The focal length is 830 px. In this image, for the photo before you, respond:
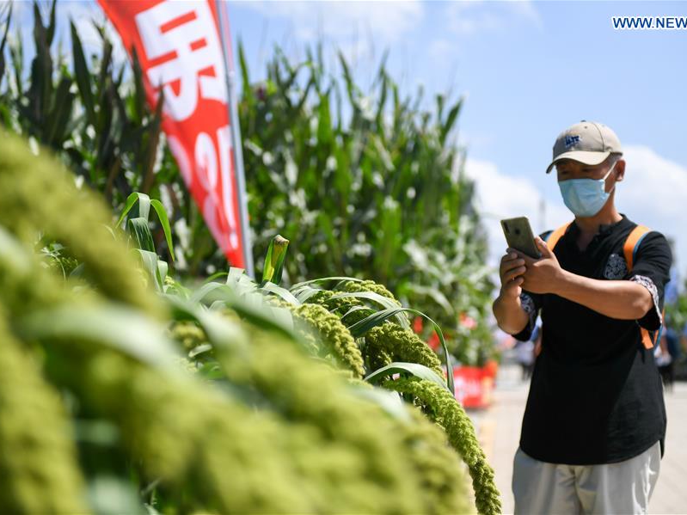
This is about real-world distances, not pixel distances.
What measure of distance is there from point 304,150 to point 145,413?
6976mm

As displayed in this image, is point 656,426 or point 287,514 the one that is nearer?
point 287,514

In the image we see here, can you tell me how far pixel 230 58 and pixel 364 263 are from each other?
3786mm

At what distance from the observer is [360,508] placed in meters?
0.52

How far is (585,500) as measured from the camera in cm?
261

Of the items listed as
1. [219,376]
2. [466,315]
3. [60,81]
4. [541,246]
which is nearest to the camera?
[219,376]

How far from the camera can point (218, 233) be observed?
13.9 feet

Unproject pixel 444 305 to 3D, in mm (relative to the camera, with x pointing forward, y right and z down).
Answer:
(7455, 907, 434)

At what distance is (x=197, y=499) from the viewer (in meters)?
0.58

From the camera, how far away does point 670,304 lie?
120 ft

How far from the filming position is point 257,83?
722 centimetres

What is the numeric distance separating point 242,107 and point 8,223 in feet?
22.4

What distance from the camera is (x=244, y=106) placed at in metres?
7.21

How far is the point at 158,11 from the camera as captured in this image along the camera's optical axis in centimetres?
396

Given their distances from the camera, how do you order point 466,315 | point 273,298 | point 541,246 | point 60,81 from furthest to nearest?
point 466,315 > point 60,81 > point 541,246 > point 273,298

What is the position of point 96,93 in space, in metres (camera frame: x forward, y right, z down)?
(5.50, -1.63, -1.08)

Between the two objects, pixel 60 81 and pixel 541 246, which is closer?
pixel 541 246

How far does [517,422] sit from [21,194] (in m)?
11.7

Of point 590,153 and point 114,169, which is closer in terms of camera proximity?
point 590,153

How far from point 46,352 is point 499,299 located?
2206 mm

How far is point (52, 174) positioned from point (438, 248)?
9304 mm

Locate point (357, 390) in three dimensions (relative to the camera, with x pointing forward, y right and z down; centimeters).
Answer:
(79, 1, 13)

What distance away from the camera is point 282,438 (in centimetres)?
53
